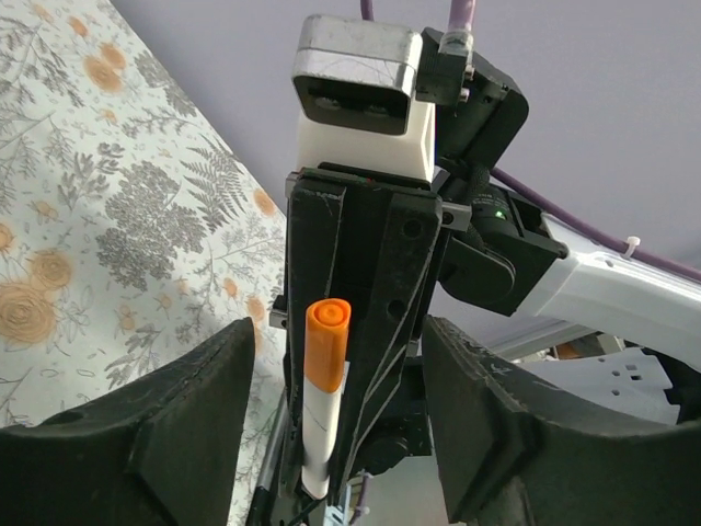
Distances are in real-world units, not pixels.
Q: Measure point x=636, y=43 to point x=222, y=70, straight line. A rough figure will do.
A: about 49 centimetres
Q: Measure point x=423, y=89 to point x=601, y=113, straight line. A rough figure will do.
A: about 50 centimetres
Q: Measure point x=162, y=180 to point x=679, y=305, straight line. A rough figure will do.
A: about 46 centimetres
Q: How far away does point x=232, y=430 sit from the point where this was shot? A rough figure will do.
A: about 11 centimetres
Q: What depth does the camera see point x=636, y=43 at? A rough figure will do.
A: about 53 centimetres
Q: Point x=162, y=180 further away than point x=423, y=89? (yes/no)
A: yes
